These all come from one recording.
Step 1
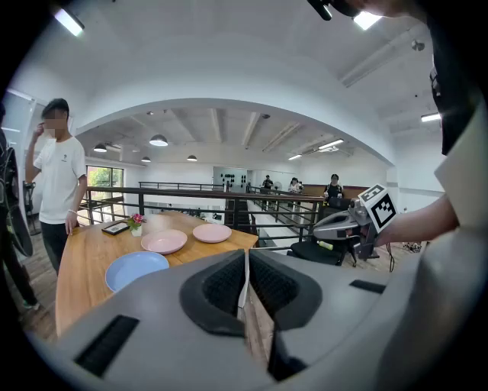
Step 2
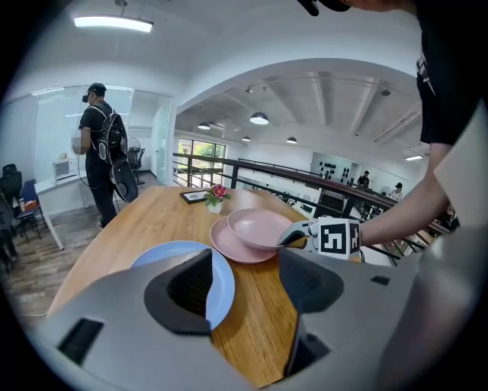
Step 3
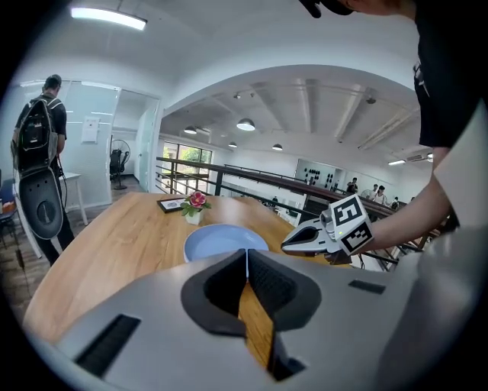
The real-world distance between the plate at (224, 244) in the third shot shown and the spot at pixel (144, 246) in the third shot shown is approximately 1 ft.
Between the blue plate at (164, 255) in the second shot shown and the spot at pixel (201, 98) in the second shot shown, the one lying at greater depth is the spot at pixel (201, 98) in the second shot shown.
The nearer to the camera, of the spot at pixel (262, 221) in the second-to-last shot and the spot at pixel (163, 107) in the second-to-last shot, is the spot at pixel (262, 221) in the second-to-last shot.
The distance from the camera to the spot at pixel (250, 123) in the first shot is 13 ft.
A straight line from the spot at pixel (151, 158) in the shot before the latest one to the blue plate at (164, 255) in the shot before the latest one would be 17 ft long.
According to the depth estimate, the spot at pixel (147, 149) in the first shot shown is 16 ft from the camera.
